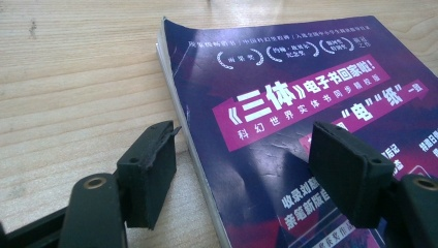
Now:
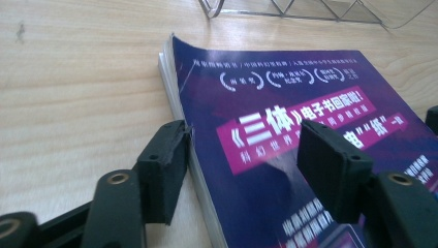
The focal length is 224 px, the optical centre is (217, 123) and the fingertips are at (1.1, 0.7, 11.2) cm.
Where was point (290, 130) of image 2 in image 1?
[292, 104]
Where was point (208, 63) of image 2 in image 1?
[204, 43]
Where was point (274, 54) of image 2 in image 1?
[275, 28]
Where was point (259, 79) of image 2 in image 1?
[259, 55]
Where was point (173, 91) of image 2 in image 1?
[168, 75]
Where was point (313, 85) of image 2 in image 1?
[318, 57]
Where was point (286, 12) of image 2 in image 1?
out of view
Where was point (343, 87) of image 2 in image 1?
[352, 57]
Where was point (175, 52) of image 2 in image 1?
[167, 36]
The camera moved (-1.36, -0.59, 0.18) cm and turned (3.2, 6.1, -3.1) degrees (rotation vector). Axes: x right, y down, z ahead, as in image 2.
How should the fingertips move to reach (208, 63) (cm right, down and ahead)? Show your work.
In image 1: (204, 43)
Lens distortion: small
Corrected for the turn = (204, 43) rotated by (-3.2, -6.1, 3.1) degrees = (184, 55)
Parallax in x = 184 − 208 = -24 px
Pixels from centre = 184 − 217 = -33 px
Depth = (focal length × move right − pixels from centre × move ahead) ÷ parallax = (224 × (-1.36) − (-33) × 0.18) ÷ (-24) = (-304.64 − (-5.94)) ÷ (-24) = -298.7 ÷ (-24) = 12.4 cm
Right of the camera = (x − centre x) × depth ÷ focal length = (208 − 217) × 12.4 ÷ 224 = -0.5 cm
Down from the camera = (y − centre y) × depth ÷ focal length = (63 − 123) × 12.4 ÷ 224 = -3.3 cm
Offset = (right, down, depth) − fingertips = (-0.5, -3.3, 12.4) − (1.1, 0.7, 11.2) = (-1.6, -4.0, 1.2) cm
Between the fingers? no
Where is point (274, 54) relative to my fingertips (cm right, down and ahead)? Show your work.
In image 1: (275, 28)
Lens distortion: small
Corrected for the turn = (275, 28) rotated by (-3.2, -6.1, 3.1) degrees = (254, 47)
Parallax in x = 254 − 274 = -20 px
Pixels from centre = 254 − 217 = 37 px
Depth = (focal length × move right − pixels from centre × move ahead) ÷ parallax = (224 × (-1.36) − 37 × 0.18) ÷ (-20) = (-304.64 − 6.66) ÷ (-20) = -311.3 ÷ (-20) = 15.6 cm
Right of the camera = (x − centre x) × depth ÷ focal length = (274 − 217) × 15.6 ÷ 224 = 4.0 cm
Down from the camera = (y − centre y) × depth ÷ focal length = (54 − 123) × 15.6 ÷ 224 = -4.8 cm
Offset = (right, down, depth) − fingertips = (4.0, -4.8, 15.6) − (1.1, 0.7, 11.2) = (2.9, -5.5, 4.4) cm
Between the fingers? no
